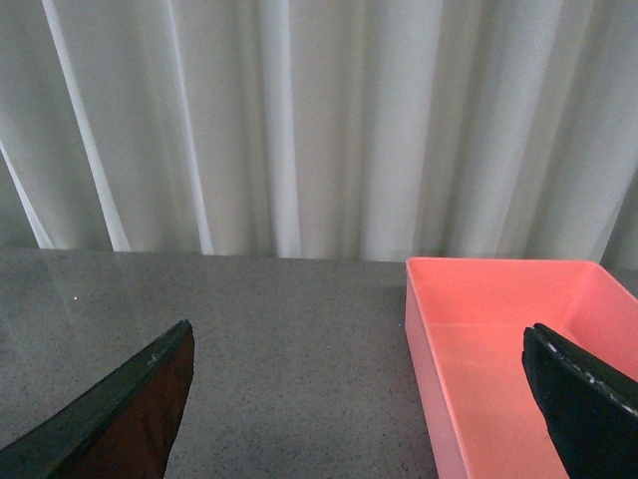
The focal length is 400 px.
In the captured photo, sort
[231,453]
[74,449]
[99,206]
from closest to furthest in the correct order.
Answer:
[74,449]
[231,453]
[99,206]

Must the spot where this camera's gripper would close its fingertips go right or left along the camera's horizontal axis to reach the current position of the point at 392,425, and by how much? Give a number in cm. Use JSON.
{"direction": "right", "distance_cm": 6.8}

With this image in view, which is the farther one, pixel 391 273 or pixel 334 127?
pixel 391 273

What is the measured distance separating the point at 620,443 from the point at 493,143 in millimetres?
606

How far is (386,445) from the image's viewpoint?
0.392 metres

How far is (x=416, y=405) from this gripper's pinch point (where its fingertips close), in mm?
379

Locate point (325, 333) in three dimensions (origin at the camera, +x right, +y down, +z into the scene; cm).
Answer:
(0.9, 12.0, 53.6)

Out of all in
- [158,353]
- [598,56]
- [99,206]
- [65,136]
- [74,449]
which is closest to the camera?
[74,449]

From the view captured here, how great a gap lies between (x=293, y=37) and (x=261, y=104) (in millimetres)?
125

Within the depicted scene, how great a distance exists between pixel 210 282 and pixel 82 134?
30.2 cm

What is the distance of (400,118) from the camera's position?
58.1cm

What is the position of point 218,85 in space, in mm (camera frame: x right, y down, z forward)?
(-147, -234, 581)

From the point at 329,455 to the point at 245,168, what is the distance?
45.7cm

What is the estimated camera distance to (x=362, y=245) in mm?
725

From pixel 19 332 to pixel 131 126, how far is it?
0.341m

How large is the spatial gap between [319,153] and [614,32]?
0.431 meters

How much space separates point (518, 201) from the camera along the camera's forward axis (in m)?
0.646

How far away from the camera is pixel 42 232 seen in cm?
73.1

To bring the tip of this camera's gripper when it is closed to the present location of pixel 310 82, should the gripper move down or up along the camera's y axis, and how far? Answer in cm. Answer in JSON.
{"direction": "up", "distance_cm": 25.0}

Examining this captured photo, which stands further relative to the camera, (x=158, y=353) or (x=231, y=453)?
(x=231, y=453)

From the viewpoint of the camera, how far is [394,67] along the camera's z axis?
550 mm

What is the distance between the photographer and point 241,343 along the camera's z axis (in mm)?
521

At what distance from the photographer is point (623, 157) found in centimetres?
57.3

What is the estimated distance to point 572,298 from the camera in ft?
1.749

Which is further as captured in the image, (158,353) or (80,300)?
(80,300)

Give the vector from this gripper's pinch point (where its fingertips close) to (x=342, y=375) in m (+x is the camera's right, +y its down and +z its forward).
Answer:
(0.020, 0.133, 0.371)

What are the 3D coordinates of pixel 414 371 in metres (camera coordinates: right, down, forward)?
(0.114, 0.152, 0.475)
